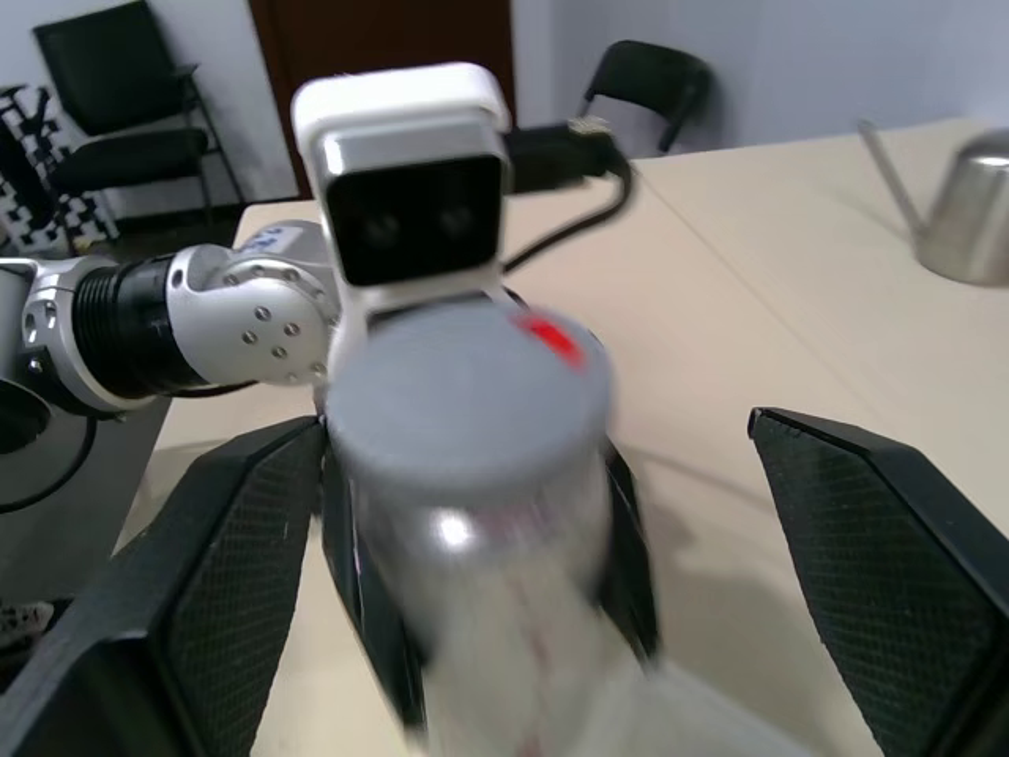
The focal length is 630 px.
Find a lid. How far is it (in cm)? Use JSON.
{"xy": [470, 401], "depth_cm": 9.3}
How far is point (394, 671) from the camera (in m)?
0.106
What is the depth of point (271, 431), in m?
0.085
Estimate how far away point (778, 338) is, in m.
0.418
